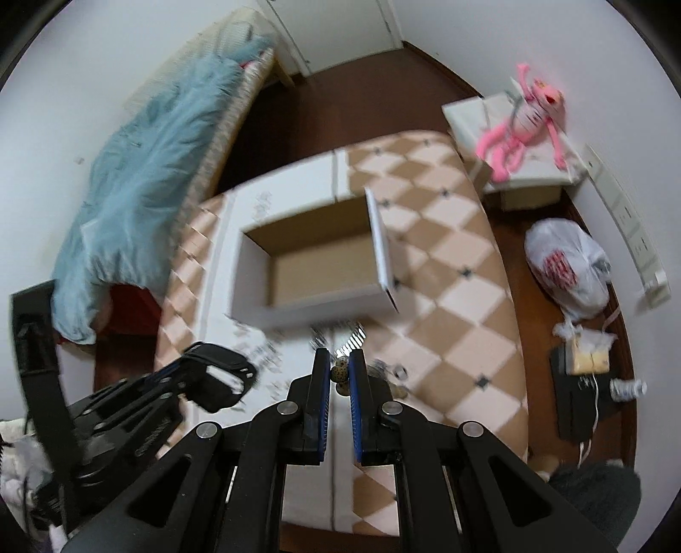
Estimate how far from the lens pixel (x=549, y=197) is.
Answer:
0.568m.
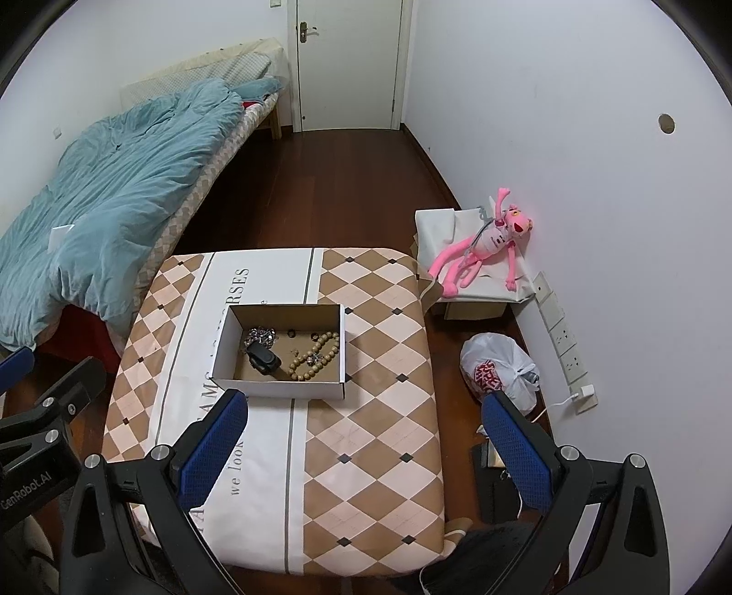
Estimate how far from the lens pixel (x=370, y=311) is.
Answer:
0.484m.
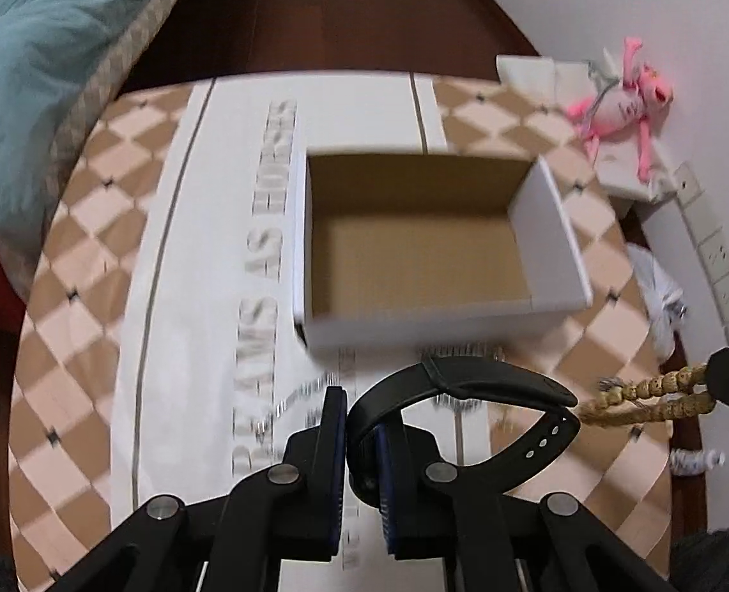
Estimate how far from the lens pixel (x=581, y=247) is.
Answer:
0.321m.
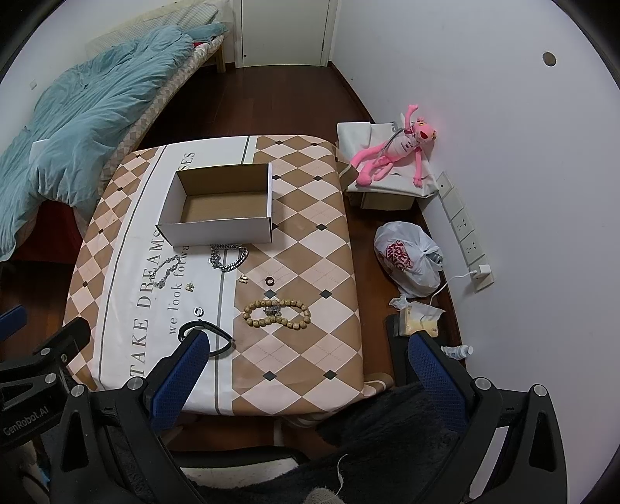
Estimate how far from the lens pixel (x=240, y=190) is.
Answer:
0.429m.
